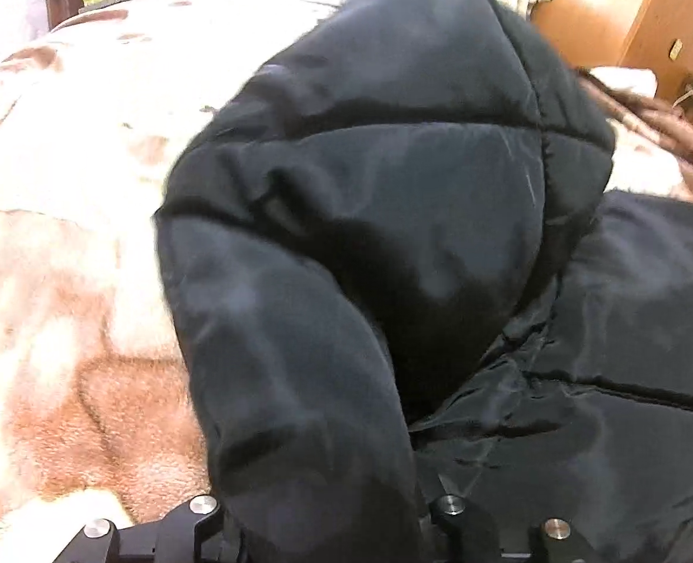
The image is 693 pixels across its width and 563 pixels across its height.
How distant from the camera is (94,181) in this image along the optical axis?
20.9cm

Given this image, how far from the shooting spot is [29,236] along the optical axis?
0.17 m

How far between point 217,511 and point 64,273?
7.03 inches

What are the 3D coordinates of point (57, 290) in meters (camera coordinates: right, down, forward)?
(-0.163, -0.002, 0.158)

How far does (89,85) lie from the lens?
0.30m

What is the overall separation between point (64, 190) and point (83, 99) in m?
0.17

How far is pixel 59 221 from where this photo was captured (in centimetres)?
18.2

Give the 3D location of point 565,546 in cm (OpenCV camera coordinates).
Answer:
(4.7, 5.1, 4.9)

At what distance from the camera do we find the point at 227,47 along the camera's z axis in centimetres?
41.5

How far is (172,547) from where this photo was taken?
5.2cm

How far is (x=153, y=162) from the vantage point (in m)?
0.23

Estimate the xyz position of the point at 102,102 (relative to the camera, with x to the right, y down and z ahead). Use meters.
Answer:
(-0.233, -0.191, 0.267)

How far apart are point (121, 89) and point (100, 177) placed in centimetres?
16.3

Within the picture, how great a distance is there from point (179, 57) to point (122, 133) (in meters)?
0.21

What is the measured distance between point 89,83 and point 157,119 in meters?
0.18

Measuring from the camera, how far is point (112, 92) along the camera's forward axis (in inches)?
11.21

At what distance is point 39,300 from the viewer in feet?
0.49
